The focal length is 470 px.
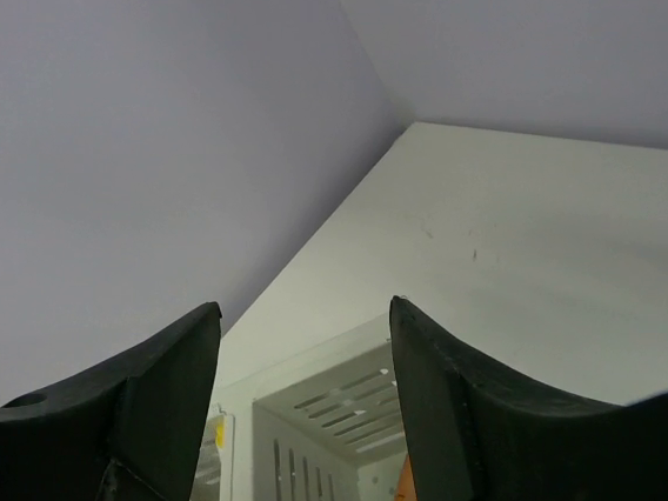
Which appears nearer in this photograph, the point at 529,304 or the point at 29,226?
the point at 529,304

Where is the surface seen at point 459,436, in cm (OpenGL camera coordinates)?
(2.1, -3.1, -7.8)

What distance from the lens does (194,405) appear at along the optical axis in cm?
11.7

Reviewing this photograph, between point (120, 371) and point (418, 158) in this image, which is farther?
point (418, 158)

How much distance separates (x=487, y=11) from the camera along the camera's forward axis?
36.7 cm

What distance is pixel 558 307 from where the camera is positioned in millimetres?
303

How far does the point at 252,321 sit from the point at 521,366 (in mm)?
248

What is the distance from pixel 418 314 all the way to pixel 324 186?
0.383 metres

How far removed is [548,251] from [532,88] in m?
0.150

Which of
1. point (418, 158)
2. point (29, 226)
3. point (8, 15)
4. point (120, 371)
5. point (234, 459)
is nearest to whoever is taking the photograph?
point (120, 371)

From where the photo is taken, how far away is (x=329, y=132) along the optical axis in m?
0.485

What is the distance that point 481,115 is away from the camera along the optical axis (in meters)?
0.460

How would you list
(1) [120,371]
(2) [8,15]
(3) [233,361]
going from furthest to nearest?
(3) [233,361]
(2) [8,15]
(1) [120,371]

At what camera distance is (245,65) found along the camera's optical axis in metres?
0.415

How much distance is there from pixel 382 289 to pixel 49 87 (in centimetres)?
29.9

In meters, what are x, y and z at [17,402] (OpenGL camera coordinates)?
(-0.050, -0.024, -0.071)

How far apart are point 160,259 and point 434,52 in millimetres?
319

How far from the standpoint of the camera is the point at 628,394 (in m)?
0.250

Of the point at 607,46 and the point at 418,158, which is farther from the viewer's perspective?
the point at 418,158

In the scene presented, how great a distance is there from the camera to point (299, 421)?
226 millimetres

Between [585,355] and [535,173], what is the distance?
0.557 ft

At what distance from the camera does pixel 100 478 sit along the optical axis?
0.225ft

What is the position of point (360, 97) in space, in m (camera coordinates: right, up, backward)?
(0.028, 0.164, -0.496)
